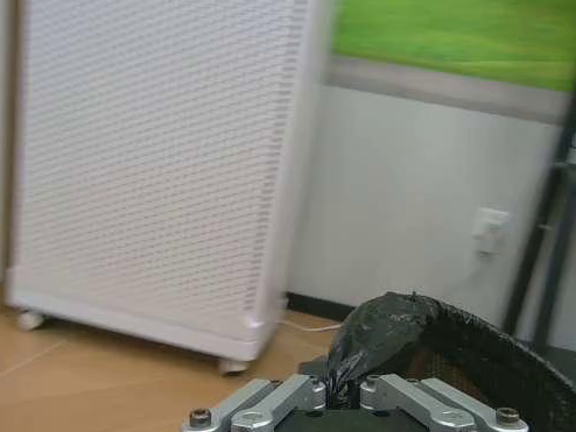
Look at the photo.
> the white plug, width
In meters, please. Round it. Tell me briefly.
In reality, the white plug is 0.1 m wide.
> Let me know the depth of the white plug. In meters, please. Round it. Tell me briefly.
Relative to the camera, the white plug sits at a depth of 1.3 m.
